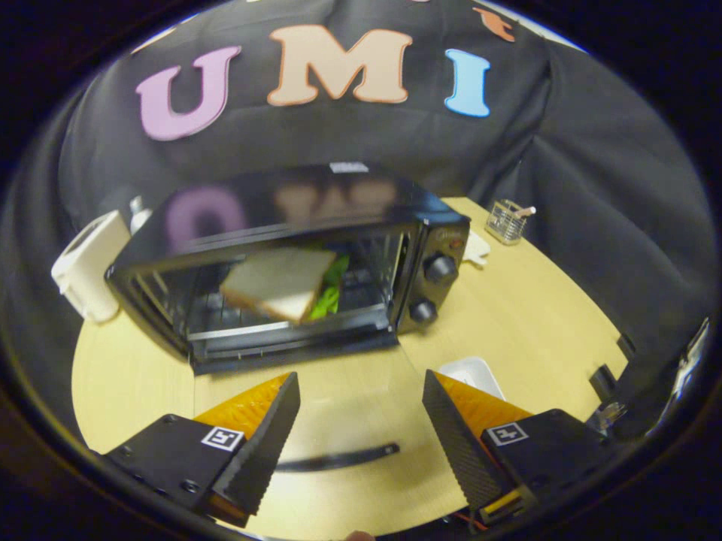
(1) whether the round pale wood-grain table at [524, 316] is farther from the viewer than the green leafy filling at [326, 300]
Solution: yes
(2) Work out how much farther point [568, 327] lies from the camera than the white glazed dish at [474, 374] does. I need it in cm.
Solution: about 8.4 centimetres
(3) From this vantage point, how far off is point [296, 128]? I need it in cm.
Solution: about 49.4 centimetres
